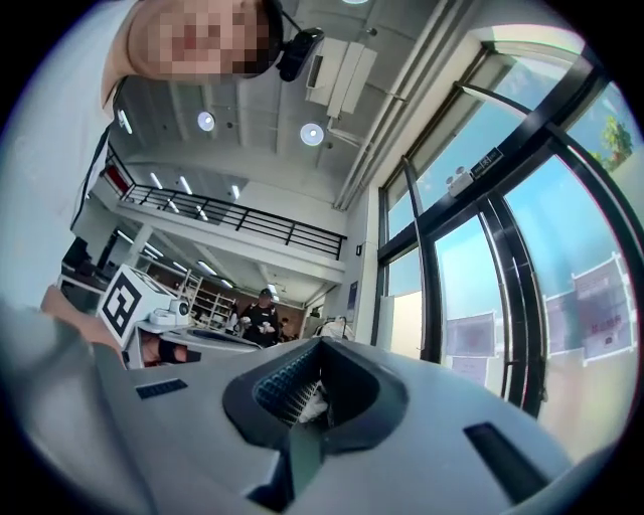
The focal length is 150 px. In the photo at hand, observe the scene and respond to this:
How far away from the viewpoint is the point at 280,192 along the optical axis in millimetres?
3786

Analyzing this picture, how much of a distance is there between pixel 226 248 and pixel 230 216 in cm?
92.3

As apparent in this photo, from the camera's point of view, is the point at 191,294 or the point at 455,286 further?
the point at 191,294

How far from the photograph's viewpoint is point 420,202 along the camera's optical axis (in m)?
1.754

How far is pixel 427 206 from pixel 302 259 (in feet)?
7.743

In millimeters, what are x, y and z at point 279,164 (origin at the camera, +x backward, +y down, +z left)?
(-3905, -2816, 1231)

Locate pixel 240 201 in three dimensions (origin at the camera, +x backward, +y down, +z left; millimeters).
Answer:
(-3446, -1509, 2039)

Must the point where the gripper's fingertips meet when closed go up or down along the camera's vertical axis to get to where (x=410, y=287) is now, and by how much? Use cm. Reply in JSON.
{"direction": "down", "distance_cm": 25.9}

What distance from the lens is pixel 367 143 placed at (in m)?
2.449

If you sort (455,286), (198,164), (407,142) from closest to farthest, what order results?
1. (455,286)
2. (407,142)
3. (198,164)

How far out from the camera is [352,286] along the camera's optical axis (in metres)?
2.529

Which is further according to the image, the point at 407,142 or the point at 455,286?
the point at 407,142

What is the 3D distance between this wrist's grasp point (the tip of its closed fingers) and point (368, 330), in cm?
216.8

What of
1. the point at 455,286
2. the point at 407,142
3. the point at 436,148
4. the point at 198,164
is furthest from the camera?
the point at 198,164

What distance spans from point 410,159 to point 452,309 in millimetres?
2562

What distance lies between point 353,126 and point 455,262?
3268mm

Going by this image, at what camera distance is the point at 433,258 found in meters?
1.355

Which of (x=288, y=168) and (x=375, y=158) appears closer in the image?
(x=375, y=158)

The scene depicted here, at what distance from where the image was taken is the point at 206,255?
3.906 m

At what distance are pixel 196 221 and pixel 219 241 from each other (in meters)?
0.866

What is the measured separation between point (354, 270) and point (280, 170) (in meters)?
3.472

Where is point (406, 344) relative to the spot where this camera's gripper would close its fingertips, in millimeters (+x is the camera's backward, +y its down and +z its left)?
(-1307, 856, -926)

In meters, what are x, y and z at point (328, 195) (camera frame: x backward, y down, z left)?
(-3.948, -1.788, -0.189)

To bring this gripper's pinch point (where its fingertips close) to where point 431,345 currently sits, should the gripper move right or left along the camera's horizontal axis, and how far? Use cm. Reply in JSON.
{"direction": "right", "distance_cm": 96.2}

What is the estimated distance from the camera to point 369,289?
218.7cm

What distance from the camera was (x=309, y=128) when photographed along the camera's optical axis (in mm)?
2608

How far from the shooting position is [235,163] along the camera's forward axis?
3656mm
